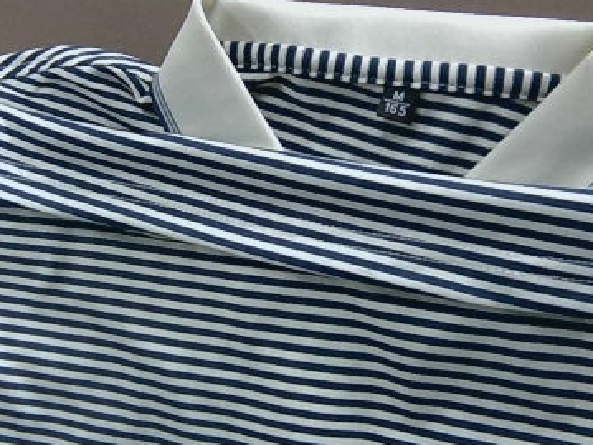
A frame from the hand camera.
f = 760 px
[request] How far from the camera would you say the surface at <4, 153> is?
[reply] 31.6 centimeters
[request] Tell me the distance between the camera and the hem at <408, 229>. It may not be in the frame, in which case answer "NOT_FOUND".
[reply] 27.6 centimeters
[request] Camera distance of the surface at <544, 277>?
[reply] 26.7 centimeters
